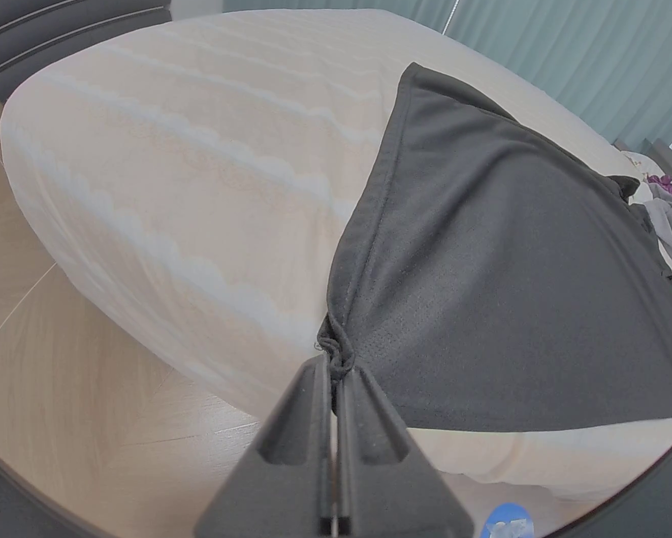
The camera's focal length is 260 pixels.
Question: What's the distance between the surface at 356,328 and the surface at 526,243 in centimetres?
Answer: 15.8 centimeters

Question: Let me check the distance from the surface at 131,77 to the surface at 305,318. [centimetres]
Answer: 27.1 centimeters

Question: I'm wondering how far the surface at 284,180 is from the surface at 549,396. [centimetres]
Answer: 20.8 centimeters

